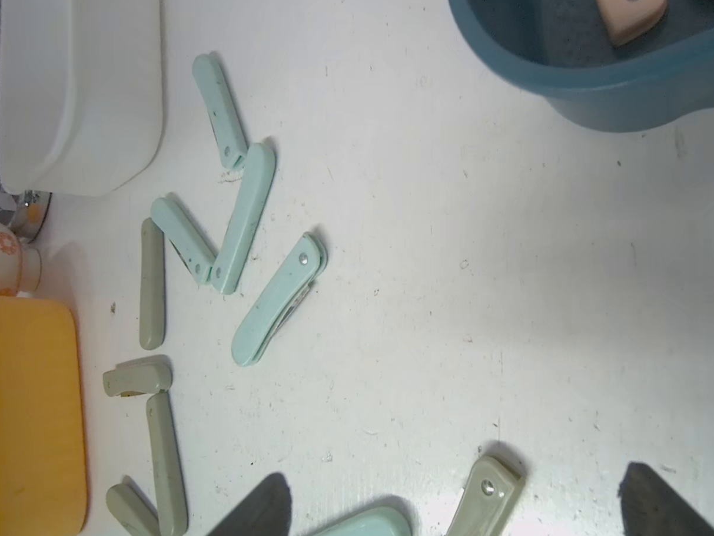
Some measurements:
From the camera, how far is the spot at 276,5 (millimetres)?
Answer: 266mm
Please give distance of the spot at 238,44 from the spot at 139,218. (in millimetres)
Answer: 166mm
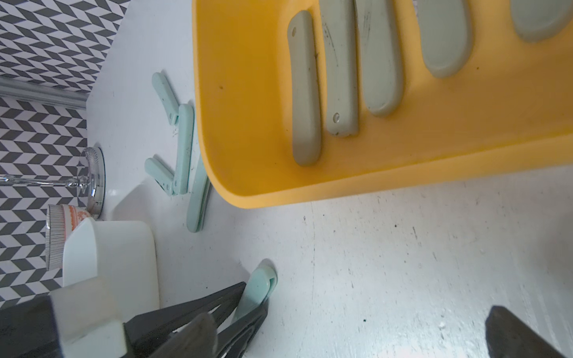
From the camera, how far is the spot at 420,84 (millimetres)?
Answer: 127mm
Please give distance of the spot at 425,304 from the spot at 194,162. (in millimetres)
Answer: 260mm
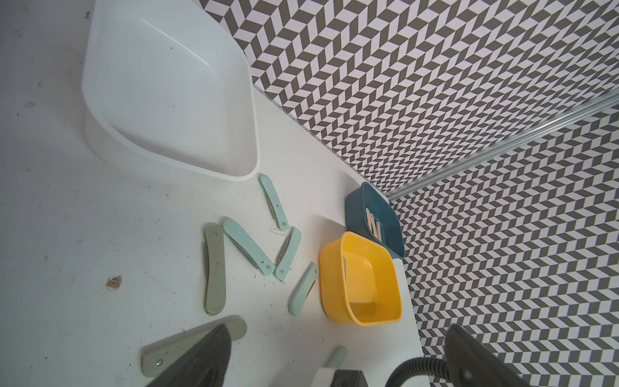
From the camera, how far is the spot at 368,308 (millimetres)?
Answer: 533mm
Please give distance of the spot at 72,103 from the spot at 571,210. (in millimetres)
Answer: 1072mm
